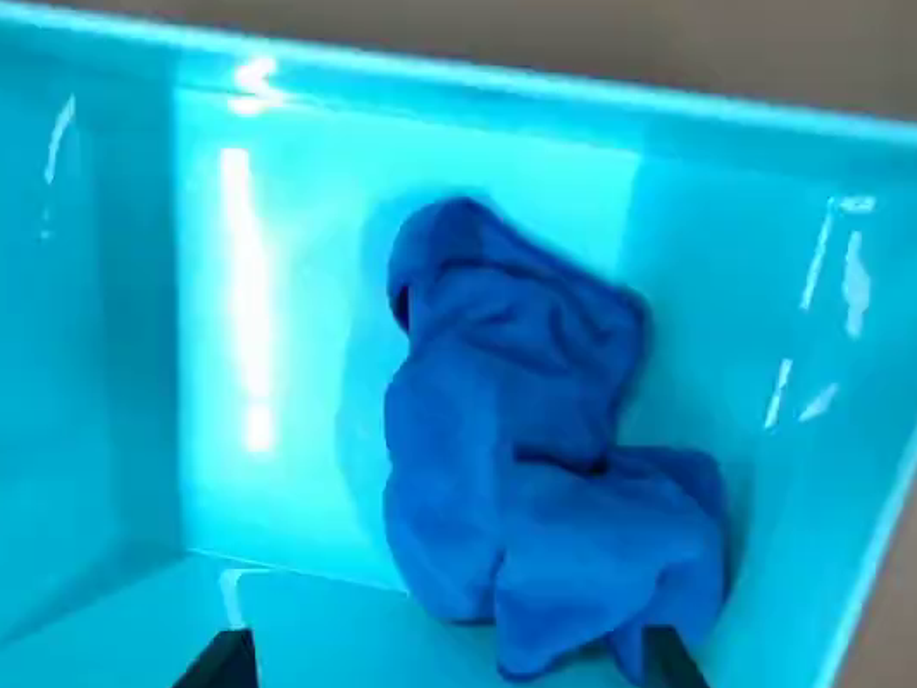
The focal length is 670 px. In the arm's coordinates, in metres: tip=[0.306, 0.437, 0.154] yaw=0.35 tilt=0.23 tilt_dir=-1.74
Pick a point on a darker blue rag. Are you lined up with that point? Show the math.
Darker blue rag: pixel (555, 533)
Where the gripper would land: (493, 488)
Offset right in the image ≈ 0.022 m
Offset up in the image ≈ -0.020 m
Image right, in the arm's axes = (cos(yaw), sin(yaw)) = (cos(0.35), sin(0.35)) = (0.939, 0.343)
Image up, in the arm's axes = (-sin(yaw), cos(yaw)) = (-0.343, 0.939)
Move = offset right × image right + offset up × image up = 0.022 × (0.939, 0.343) + (-0.020) × (-0.343, 0.939) = (0.028, -0.011) m
Goal = tip + move = (0.306, 0.437) + (0.028, -0.011) = (0.334, 0.426) m
Length of the move = √(0.028² + (-0.011)²) = 0.030 m
Lined up (within 0.02 m)? 0.030 ≥ 0.02, so no
